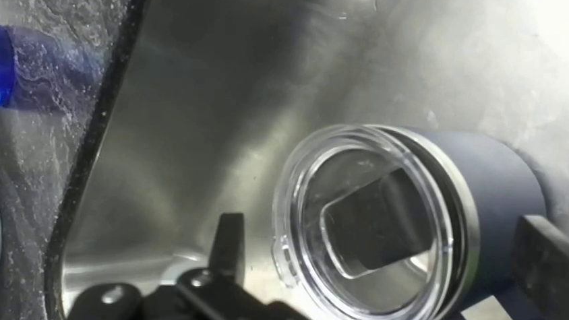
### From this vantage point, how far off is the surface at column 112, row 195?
35.7 centimetres

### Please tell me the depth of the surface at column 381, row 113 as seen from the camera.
30.2 centimetres

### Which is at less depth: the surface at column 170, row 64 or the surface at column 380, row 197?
the surface at column 380, row 197

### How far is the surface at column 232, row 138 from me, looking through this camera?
39.0 centimetres

